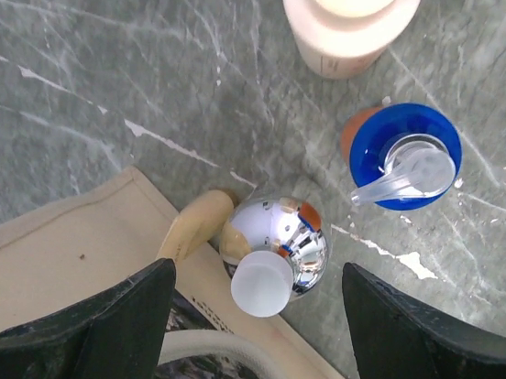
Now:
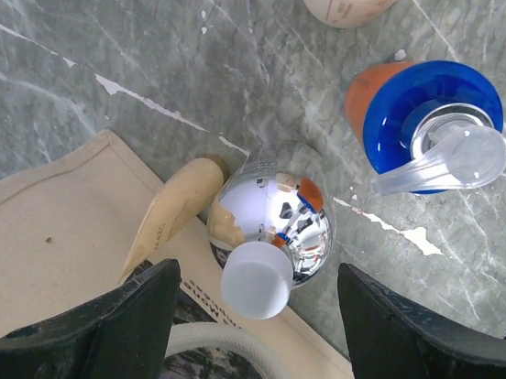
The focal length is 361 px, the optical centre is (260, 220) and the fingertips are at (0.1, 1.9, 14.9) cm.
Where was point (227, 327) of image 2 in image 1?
[235, 337]
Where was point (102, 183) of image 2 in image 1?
[125, 212]
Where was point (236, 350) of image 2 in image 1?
[244, 360]
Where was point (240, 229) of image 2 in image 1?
[248, 243]
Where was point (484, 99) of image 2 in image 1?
[442, 132]
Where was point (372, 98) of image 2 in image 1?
[356, 132]
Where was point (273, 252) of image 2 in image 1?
[277, 259]
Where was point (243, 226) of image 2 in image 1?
[250, 241]
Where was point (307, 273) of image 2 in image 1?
[306, 286]
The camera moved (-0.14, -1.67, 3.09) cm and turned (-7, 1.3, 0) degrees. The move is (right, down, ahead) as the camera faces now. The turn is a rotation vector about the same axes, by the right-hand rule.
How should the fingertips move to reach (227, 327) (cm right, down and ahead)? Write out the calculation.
In image 1: (235, 337)
Lens distortion: small
Without the rotation = (235, 337) rotated by (7, -1.3, 0) degrees = (228, 290)
Shift in y = 290 - 327 = -37 px
Pixels from centre = 290 - 220 = 70 px
Depth = (focal length * move down - pixels from centre * move ahead) / shift = (361 * (-1.67) - 70 * 3.09) / (-37) = (-602.87 - 216.3) / (-37) = -819.17 / (-37) = 22.1 cm
Right of the camera = (x - centre x) * depth / focal length = (227 - 260) * 22.1 / 361 = -2.0 cm
Down from the camera = (y - centre y) * depth / focal length = (327 - 220) * 22.1 / 361 = 6.6 cm
From the fingertips = (right, down, depth) - fingertips = (-2.0, 6.6, 22.1) - (0.1, 1.9, 14.9) = (-2.1, 4.7, 7.2) cm
Between the fingers? no
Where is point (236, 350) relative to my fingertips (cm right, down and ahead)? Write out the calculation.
In image 1: (244, 360)
Lens distortion: small
Without the rotation = (244, 360) rotated by (7, -1.3, 0) degrees = (237, 311)
Shift in y = 311 - 350 = -39 px
Pixels from centre = 311 - 220 = 91 px
Depth = (focal length * move down - pixels from centre * move ahead) / shift = (361 * (-1.67) - 91 * 3.09) / (-39) = (-602.87 - 281.19) / (-39) = -884.06 / (-39) = 22.7 cm
Right of the camera = (x - centre x) * depth / focal length = (236 - 260) * 22.7 / 361 = -1.5 cm
Down from the camera = (y - centre y) * depth / focal length = (350 - 220) * 22.7 / 361 = 8.2 cm
From the fingertips = (right, down, depth) - fingertips = (-1.5, 8.2, 22.7) - (0.1, 1.9, 14.9) = (-1.6, 6.3, 7.8) cm
Between the fingers? no
